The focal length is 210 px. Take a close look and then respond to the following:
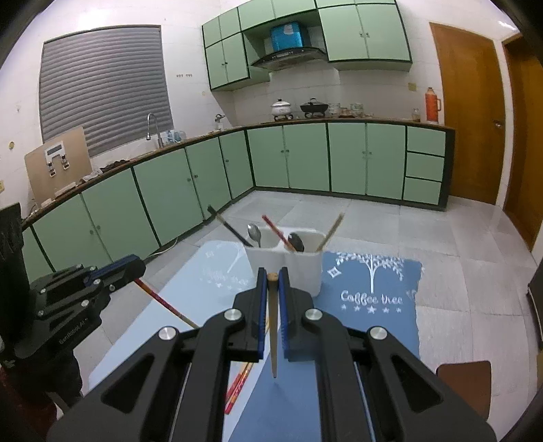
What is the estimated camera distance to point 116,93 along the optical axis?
1.304 m

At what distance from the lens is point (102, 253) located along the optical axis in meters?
1.110

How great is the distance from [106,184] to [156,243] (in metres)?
0.641

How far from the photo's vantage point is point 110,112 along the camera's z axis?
4.351ft

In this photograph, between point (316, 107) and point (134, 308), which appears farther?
point (316, 107)

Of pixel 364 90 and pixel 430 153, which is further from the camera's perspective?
pixel 364 90

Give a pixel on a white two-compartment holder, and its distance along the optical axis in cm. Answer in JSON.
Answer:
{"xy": [305, 273], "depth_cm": 37.4}

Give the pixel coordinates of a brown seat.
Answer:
(463, 379)

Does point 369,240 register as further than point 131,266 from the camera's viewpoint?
Yes

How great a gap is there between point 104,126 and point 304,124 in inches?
75.68

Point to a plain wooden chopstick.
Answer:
[273,341]

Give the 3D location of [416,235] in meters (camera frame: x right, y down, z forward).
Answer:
(1.089, 0.105, 1.299)

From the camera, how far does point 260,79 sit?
7.112 ft

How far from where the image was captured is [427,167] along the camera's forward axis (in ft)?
4.649

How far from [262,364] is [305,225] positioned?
1.421 m

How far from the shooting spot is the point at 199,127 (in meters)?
2.277

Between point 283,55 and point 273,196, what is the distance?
1.558 m

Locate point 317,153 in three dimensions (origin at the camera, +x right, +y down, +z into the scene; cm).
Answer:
(44.5, -66.1, 194.2)

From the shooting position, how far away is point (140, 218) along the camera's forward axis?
1.364 m

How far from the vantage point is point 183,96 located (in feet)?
6.483
